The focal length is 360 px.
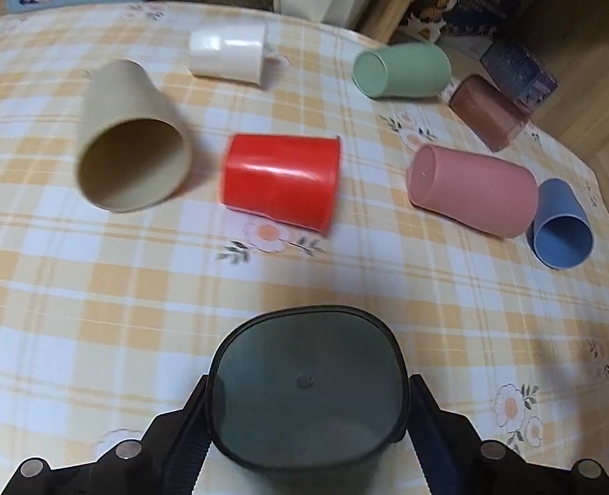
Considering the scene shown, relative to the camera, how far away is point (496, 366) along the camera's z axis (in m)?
0.238

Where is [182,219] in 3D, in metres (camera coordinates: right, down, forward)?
(-0.078, -0.019, 0.220)

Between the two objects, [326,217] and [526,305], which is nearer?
[326,217]

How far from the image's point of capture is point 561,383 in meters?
0.254

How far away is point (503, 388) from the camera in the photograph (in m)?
0.230

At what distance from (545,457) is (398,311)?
0.626ft

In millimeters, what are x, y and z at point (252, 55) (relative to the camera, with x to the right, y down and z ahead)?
(-44, -164, 271)

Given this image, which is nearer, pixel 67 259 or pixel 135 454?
pixel 135 454

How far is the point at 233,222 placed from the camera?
23.0cm

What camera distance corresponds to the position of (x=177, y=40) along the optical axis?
0.328m

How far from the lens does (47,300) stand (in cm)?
16.6

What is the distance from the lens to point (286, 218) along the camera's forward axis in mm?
219

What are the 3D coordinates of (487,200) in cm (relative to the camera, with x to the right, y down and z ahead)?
(14.8, -4.2, 26.1)

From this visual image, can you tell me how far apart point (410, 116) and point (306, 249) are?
0.237m

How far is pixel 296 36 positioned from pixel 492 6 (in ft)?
1.731

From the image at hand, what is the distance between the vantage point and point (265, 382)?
9.7cm

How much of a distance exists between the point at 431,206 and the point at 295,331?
0.209m

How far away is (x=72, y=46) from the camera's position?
286 mm

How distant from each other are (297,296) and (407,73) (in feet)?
0.903

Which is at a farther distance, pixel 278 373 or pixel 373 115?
pixel 373 115

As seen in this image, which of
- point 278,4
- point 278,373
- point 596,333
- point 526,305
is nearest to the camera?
point 278,373

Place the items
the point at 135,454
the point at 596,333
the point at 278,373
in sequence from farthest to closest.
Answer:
1. the point at 596,333
2. the point at 278,373
3. the point at 135,454

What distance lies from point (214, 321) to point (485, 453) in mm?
159
